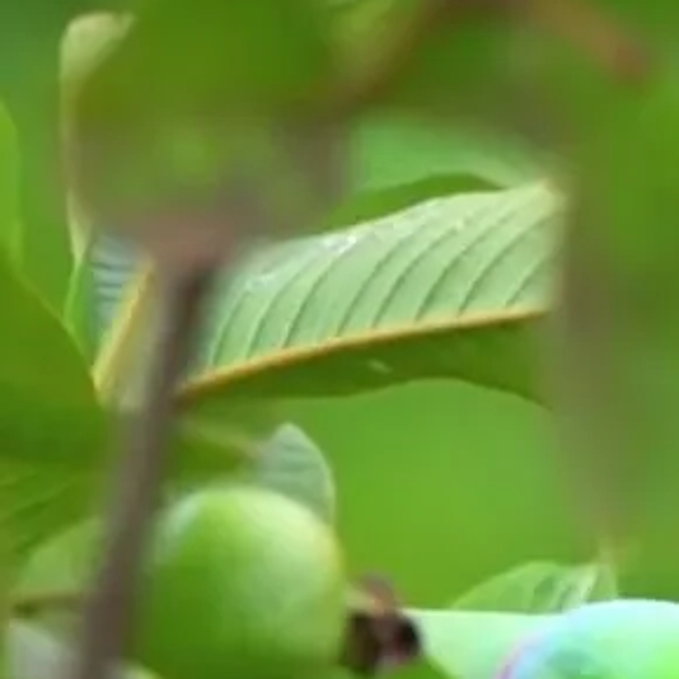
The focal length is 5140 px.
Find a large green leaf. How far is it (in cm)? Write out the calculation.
Position in the image: (387, 303)
Endpoints: (200, 359), (551, 256)
Span in pixels = √((551 − 200)² + (359 − 256)²) = 366 px
Real span ≈ 7.2 cm
Distance = focal length × real span ÷ span in pixels = 5140 × 7.2 ÷ 366 = 101.1 cm
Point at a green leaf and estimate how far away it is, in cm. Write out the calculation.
Position in the image: (652, 305)
Endpoints: (642, 76), (661, 535)
Span in pixels = √((661 − 642)² + (535 − 76)²) = 459 px
Real span ≈ 6.9 cm
Distance = focal length × real span ÷ span in pixels = 5140 × 6.9 ÷ 459 = 77.3 cm
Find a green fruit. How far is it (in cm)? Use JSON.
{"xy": [242, 605], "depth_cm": 86.9}
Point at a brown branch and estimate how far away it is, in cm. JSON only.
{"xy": [106, 609], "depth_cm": 72.6}
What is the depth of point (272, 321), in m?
1.00
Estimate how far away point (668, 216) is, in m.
0.76
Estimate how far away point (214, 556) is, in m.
0.88
